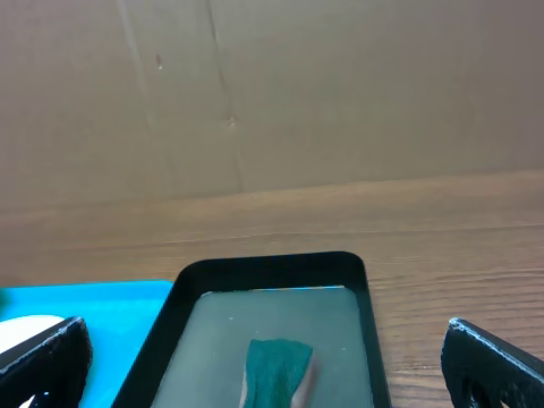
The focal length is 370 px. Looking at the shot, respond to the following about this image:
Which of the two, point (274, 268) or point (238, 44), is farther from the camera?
point (238, 44)

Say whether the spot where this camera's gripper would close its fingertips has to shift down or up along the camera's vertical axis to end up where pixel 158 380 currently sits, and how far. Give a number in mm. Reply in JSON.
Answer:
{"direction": "down", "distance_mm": 112}

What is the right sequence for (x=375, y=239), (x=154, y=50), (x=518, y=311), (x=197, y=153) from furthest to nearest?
(x=197, y=153) > (x=154, y=50) > (x=375, y=239) > (x=518, y=311)

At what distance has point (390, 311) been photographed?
0.349 meters

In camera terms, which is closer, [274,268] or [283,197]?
[274,268]

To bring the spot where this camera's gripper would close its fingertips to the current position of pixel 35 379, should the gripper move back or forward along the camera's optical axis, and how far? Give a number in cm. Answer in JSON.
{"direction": "back", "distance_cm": 2.2}

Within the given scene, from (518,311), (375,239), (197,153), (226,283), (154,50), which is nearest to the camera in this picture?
(518,311)

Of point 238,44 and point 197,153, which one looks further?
point 197,153

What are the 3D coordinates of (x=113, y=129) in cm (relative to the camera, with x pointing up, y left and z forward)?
(13.0, 27.7, 63.6)

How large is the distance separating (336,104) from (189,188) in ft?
0.964

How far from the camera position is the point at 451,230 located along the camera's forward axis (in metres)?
0.453

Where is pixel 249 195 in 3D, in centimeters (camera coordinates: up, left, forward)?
(1.5, 3.9, 64.3)

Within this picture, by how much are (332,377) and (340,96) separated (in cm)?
41.5

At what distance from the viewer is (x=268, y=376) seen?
26.8 centimetres

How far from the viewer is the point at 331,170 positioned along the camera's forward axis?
61.9cm

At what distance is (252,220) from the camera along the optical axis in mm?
557

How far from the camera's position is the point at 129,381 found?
0.888 feet

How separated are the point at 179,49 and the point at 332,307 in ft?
1.474

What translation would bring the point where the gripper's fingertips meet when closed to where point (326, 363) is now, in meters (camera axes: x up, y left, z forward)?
(-0.097, -0.047, 0.209)

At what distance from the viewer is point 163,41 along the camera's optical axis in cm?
56.5

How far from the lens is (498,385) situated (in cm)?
7.4

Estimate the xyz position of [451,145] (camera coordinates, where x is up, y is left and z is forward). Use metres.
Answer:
(0.092, -0.282, 0.581)

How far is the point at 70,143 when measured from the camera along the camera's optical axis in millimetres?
656

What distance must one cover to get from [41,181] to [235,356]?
23.14 inches

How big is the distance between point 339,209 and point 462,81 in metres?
0.260

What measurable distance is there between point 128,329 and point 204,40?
424mm

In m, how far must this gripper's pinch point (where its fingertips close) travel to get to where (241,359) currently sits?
0.248
